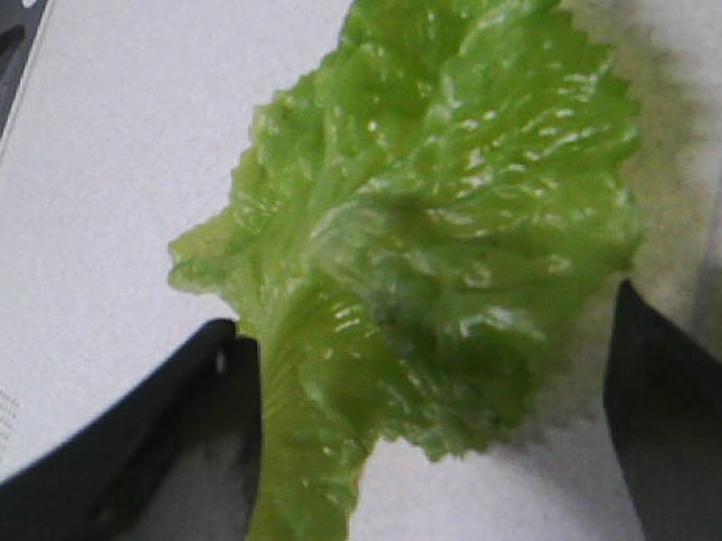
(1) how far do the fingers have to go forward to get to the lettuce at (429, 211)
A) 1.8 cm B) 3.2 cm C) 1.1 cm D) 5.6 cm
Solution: B) 3.2 cm
